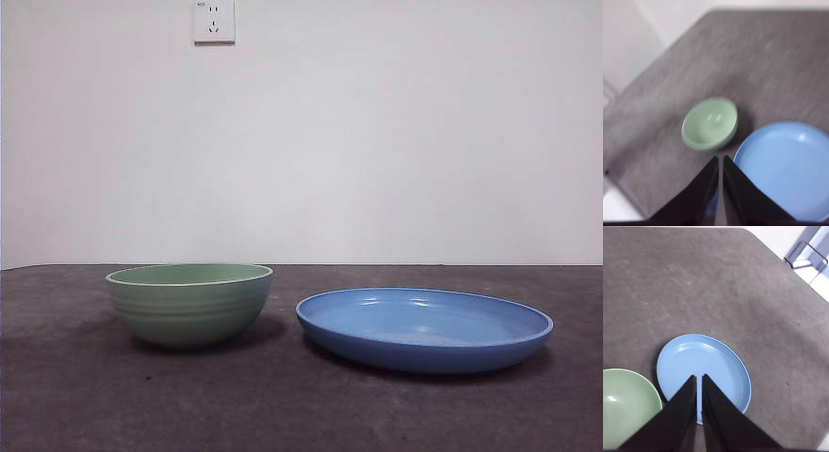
Looking at the fingertips, which is closer: the bowl seen at column 610, row 409 or the plate seen at column 704, row 356? Answer in a sentence.
=> The answer is the bowl.
